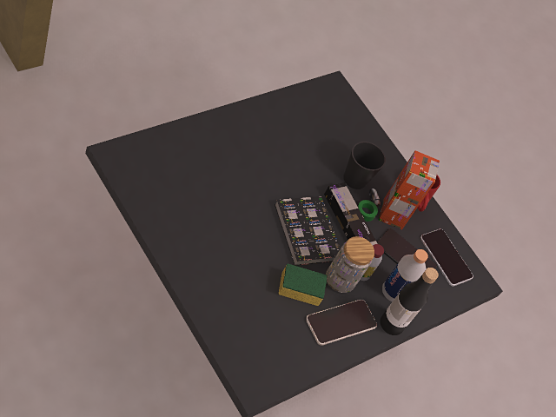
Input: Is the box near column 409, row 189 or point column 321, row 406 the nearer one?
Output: The box near column 409, row 189.
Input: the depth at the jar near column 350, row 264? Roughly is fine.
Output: 2.3 m.
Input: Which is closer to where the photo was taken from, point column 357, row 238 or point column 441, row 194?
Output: Point column 357, row 238.
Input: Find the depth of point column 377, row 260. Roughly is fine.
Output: 2.4 m.
